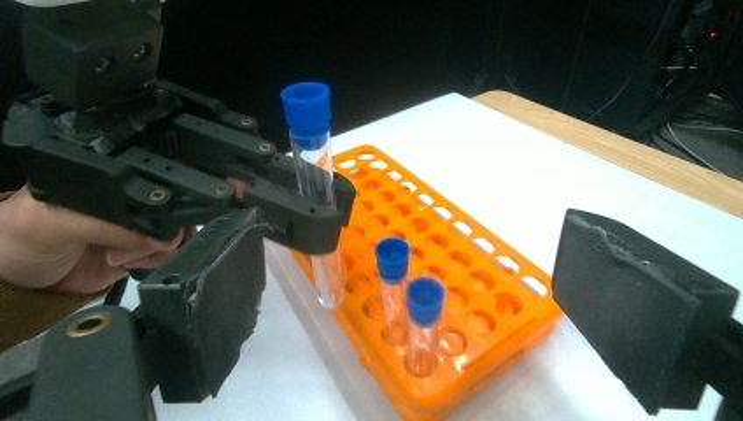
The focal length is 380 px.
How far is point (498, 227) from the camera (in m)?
0.354
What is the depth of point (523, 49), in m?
1.397
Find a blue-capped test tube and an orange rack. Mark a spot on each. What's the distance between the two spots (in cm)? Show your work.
Blue-capped test tube: at (424, 293), depth ≈ 16.0 cm
Orange rack: at (502, 314), depth ≈ 22.7 cm
Gap in the image plane ≈ 6.2 cm
Depth gap = 22.7 - 16.0 = 6.7 cm
Distance = √(gap in the image plane² + depth gap²) = √(6.2² + 6.7²) = 9.1 cm
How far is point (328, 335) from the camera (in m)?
0.280
